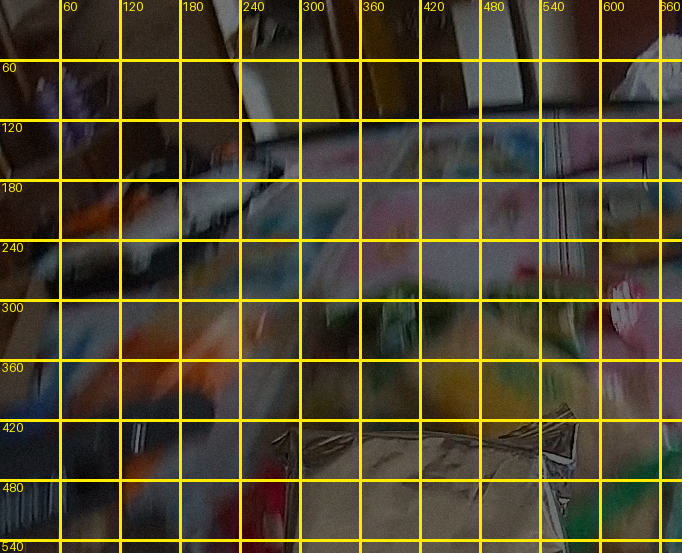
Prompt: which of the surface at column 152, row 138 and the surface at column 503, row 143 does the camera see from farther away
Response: the surface at column 152, row 138

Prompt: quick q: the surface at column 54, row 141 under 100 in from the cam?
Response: yes

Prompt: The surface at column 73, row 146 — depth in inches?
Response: roughly 59.9 in

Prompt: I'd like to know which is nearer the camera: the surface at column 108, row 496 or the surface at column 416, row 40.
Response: the surface at column 108, row 496

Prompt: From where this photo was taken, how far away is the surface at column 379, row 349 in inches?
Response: roughly 11.5 in

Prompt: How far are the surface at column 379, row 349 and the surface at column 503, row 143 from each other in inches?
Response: roughly 11.9 in

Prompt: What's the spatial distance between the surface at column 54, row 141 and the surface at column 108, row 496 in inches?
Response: roughly 64.8 in

